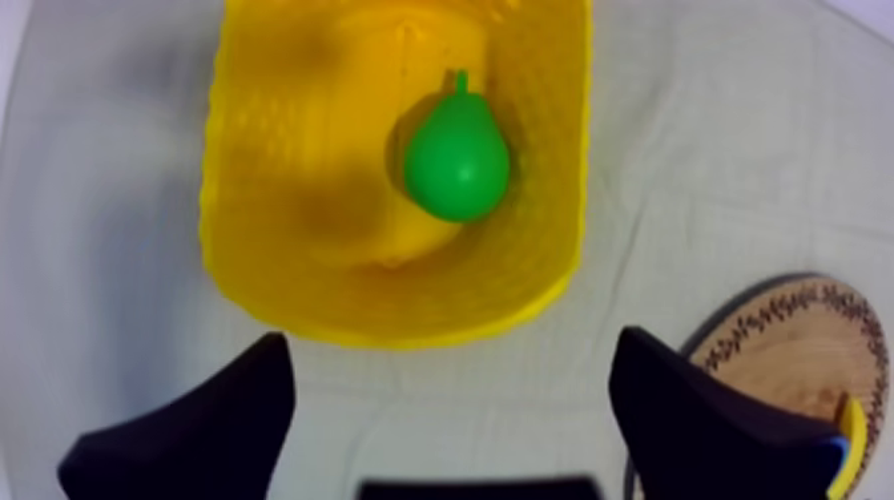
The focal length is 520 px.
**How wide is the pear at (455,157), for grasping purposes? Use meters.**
about 0.061 meters

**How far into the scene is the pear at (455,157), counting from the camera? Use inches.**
about 11.3 inches

